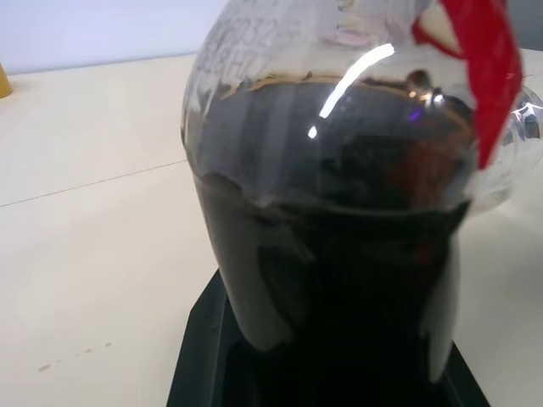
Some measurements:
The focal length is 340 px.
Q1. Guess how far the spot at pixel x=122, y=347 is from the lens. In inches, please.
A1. 5.2

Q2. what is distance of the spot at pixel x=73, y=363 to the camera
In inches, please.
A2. 4.9

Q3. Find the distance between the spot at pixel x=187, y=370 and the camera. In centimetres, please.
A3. 5.8

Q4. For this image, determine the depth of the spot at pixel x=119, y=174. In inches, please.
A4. 9.6

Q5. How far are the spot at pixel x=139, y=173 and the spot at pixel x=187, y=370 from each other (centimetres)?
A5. 20.9

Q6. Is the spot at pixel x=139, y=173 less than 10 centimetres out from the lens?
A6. no

